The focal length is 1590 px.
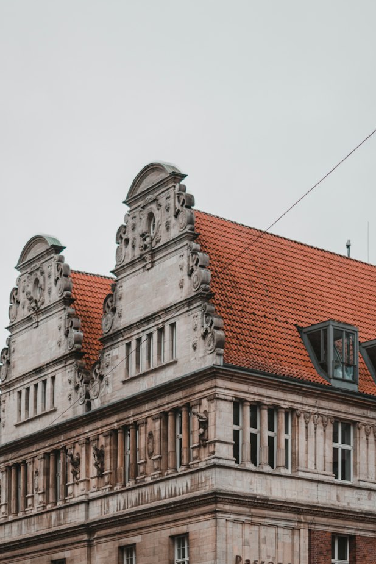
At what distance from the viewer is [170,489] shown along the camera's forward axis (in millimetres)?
50782

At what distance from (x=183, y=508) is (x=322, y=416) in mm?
5600

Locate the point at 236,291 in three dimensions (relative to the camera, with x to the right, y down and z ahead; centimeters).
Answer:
(160, 30, 5285)

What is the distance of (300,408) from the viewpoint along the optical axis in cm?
5123

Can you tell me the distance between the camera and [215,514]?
48427mm

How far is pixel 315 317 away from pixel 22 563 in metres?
14.3

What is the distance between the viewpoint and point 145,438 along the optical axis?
52633 millimetres

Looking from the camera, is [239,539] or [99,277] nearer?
[239,539]

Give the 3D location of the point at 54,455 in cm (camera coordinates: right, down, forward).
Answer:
(-485, 631, 5773)

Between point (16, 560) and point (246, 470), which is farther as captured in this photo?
point (16, 560)

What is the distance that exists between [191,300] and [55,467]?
1004 cm

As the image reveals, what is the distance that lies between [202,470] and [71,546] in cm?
860

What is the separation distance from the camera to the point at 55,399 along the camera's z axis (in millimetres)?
58218

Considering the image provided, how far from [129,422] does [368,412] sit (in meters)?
8.05

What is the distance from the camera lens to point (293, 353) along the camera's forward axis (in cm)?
5246

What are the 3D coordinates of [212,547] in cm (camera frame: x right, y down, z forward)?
(74, 807, 4831)

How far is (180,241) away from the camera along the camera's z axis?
5283 centimetres

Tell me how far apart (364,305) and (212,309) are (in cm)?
947

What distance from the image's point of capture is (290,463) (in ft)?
167

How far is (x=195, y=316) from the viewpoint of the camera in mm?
51083
